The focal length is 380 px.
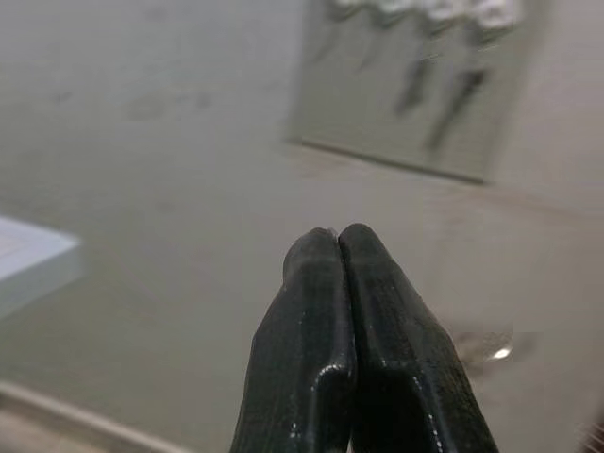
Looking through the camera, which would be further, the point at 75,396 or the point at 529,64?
the point at 75,396

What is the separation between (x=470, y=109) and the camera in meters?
0.51

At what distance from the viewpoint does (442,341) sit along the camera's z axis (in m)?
0.06

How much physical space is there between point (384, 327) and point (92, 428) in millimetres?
1015

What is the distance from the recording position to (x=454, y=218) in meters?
0.56

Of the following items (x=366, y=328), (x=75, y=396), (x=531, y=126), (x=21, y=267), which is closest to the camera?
(x=366, y=328)

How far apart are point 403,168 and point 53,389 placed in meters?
0.86

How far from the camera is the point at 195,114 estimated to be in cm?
60.6

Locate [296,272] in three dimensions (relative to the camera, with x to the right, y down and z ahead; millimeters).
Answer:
(0, 10, 76)

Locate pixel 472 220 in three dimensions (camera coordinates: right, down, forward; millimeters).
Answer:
(249, -3, 552)

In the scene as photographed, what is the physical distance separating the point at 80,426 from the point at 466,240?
2.916 feet

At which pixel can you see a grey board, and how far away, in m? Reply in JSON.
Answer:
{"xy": [415, 85], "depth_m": 0.515}

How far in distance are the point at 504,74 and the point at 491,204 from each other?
171mm

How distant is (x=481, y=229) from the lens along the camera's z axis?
0.55m

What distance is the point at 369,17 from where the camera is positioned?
0.51 m

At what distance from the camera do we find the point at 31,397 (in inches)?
33.98

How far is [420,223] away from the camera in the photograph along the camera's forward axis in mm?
569

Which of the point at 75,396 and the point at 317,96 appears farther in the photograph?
the point at 75,396
